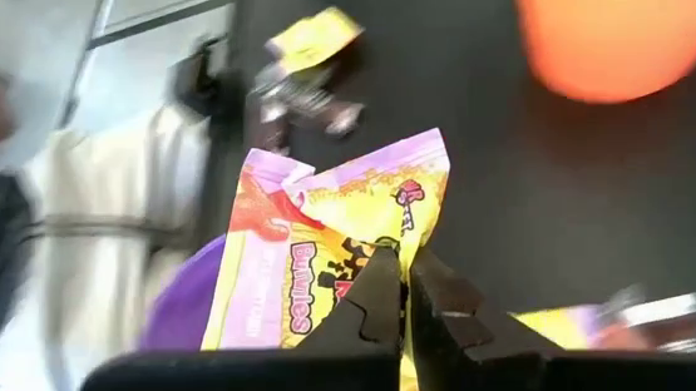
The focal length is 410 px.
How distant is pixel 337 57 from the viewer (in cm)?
38.9

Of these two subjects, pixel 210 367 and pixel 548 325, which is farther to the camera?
pixel 548 325

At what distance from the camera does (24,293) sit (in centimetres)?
51.3

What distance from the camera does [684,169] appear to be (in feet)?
0.800

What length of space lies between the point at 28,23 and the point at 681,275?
3.351 m

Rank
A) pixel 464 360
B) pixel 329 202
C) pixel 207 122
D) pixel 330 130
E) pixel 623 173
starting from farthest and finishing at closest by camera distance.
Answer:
pixel 207 122 > pixel 330 130 > pixel 623 173 > pixel 329 202 > pixel 464 360

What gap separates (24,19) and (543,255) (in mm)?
3352

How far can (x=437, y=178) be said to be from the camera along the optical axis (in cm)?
11.0

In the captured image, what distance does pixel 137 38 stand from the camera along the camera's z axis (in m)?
2.061

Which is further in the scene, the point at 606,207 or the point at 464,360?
the point at 606,207

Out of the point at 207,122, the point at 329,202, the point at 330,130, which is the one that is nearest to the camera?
the point at 329,202

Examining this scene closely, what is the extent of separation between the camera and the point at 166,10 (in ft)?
6.735

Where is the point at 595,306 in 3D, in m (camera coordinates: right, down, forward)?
(0.148, 0.066, 0.236)

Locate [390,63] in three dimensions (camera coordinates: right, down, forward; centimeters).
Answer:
(3.8, -11.8, 36.3)

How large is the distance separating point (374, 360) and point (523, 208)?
0.869 ft

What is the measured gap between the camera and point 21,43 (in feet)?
8.183

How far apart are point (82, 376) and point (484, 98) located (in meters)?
0.541

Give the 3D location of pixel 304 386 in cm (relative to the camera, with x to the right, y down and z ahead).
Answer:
(-0.4, 1.6, 3.5)

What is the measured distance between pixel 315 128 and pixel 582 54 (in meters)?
0.214

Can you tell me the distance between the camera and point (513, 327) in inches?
2.46

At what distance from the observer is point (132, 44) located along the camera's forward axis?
2061 mm

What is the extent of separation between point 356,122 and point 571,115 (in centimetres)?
16.6

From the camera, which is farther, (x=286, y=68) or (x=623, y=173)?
(x=286, y=68)
